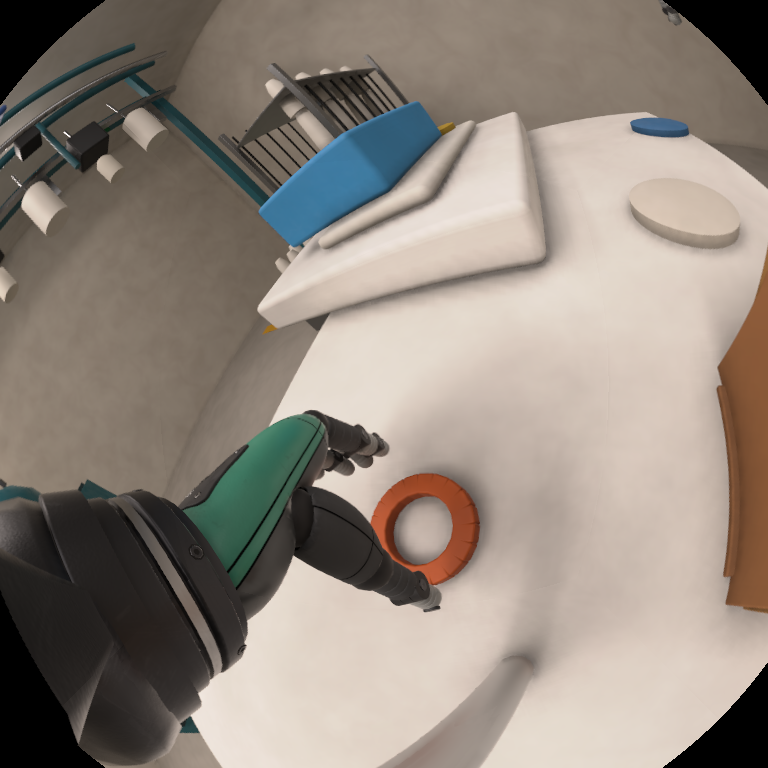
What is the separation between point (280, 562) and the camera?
6.8cm

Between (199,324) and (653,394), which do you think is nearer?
(653,394)

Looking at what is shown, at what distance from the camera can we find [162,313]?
124.05 inches

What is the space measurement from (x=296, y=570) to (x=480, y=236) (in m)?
0.410

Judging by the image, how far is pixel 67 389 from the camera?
206.4 centimetres

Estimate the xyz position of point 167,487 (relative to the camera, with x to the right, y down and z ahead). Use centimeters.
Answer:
(-315.6, 150.9, 314.0)

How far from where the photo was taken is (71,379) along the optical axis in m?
2.115

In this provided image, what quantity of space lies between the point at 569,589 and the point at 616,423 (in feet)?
0.383

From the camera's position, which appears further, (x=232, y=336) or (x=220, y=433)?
(x=232, y=336)

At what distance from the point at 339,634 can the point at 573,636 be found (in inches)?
7.31

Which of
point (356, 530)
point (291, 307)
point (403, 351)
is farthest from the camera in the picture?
point (291, 307)

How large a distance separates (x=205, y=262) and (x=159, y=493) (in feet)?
11.685

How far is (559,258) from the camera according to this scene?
26.5 centimetres

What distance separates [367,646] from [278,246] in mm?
5523

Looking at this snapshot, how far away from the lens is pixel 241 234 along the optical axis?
400.1 cm

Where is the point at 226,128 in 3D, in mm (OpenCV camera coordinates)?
(-2380, -3860, 2603)

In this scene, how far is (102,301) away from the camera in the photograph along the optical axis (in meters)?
2.417

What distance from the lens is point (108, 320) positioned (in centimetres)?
252.0

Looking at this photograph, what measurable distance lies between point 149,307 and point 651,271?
4656 millimetres

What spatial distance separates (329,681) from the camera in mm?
150

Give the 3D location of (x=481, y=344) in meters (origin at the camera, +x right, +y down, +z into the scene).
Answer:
(0.097, -0.039, 0.271)

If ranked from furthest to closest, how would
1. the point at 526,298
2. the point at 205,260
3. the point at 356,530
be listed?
the point at 205,260 > the point at 526,298 > the point at 356,530

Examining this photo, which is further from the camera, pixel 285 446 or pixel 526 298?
pixel 526 298
